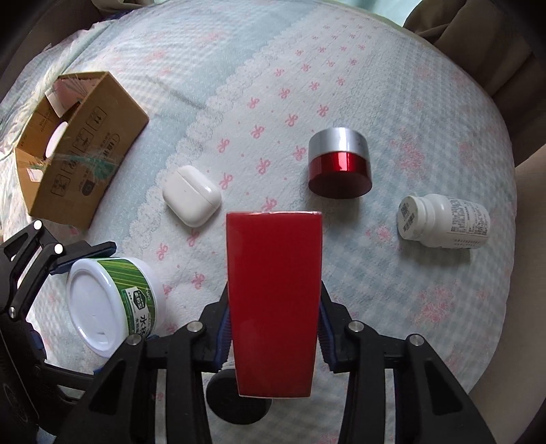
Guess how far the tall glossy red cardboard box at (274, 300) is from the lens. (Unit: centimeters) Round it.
8 centimeters or so.
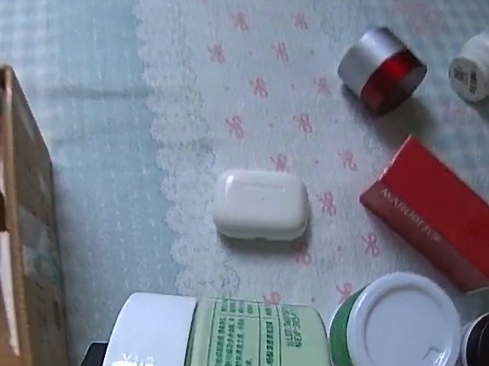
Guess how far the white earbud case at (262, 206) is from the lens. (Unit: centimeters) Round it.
30 centimeters or so.
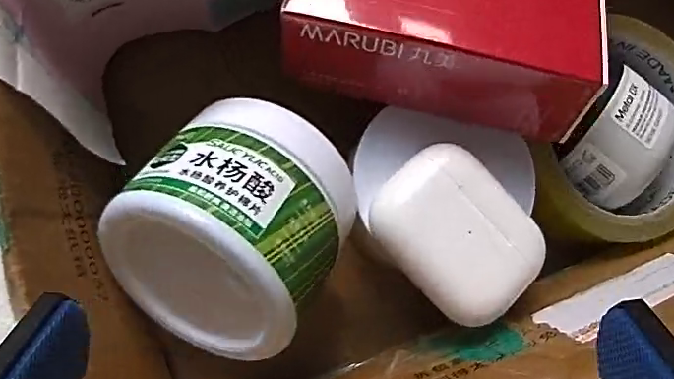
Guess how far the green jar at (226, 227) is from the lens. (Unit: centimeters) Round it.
16 centimeters or so.
